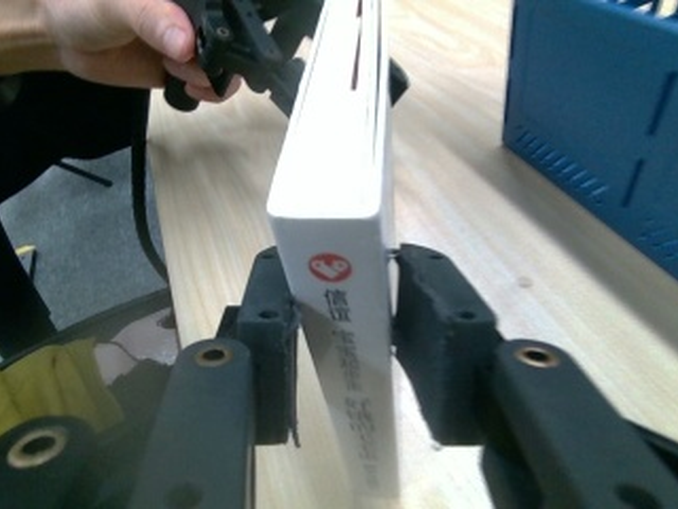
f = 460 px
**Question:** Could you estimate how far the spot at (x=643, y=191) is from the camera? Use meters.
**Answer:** The distance between the lens and the spot at (x=643, y=191) is 0.189m.

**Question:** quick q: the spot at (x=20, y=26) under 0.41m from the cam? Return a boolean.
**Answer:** true

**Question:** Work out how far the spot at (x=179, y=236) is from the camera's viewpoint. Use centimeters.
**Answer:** The estimated depth of the spot at (x=179, y=236) from the camera is 26.5cm.

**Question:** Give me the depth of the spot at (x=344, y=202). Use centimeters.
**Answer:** The z-distance from the camera to the spot at (x=344, y=202) is 6.6cm.

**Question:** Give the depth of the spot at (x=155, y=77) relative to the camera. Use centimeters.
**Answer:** Relative to the camera, the spot at (x=155, y=77) sits at a depth of 27.6cm.

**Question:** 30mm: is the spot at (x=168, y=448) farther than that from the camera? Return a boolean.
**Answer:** true

